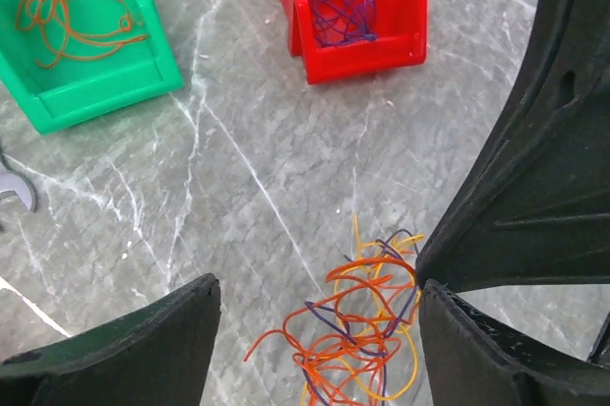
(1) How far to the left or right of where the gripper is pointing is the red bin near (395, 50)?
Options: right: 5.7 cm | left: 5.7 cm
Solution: right: 5.7 cm
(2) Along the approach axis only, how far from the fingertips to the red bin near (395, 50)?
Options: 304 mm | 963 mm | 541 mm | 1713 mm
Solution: 304 mm
